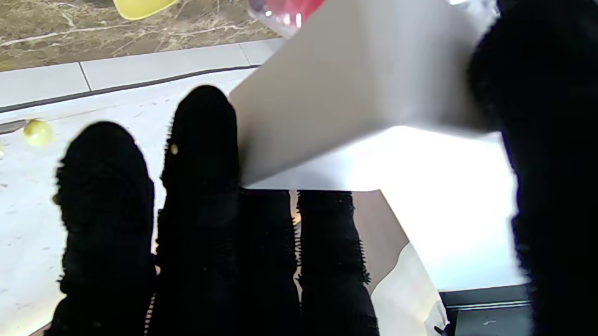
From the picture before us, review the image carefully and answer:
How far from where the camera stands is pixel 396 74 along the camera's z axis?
0.069m

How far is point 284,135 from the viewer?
8.9 cm

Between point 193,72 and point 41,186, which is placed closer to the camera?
point 41,186

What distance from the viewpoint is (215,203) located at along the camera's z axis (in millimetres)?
86

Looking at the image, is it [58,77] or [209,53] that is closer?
[58,77]

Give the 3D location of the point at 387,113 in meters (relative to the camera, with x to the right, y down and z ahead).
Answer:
(0.017, -0.011, 0.067)

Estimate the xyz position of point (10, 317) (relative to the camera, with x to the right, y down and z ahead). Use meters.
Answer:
(-0.398, 0.207, 0.410)

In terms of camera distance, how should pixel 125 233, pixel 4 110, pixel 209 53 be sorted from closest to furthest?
pixel 125 233, pixel 4 110, pixel 209 53

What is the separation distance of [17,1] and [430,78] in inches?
18.47

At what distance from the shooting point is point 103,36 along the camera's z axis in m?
0.493

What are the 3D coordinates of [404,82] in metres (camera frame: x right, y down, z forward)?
(0.020, -0.017, 0.068)

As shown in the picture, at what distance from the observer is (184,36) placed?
64.1 cm

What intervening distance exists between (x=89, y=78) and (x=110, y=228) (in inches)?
24.77

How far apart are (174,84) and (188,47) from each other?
3.63 inches

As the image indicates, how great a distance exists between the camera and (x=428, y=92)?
7.0 cm

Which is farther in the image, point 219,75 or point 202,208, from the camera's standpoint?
point 219,75

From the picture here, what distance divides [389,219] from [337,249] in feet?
3.383

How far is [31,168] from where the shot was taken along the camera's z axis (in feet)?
1.620

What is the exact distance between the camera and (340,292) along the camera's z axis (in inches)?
4.27

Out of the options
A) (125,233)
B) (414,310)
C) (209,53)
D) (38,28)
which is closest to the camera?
(125,233)

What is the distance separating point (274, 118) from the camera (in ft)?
0.303

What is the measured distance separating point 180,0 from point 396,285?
91.4 cm

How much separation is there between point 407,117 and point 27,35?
52.5cm
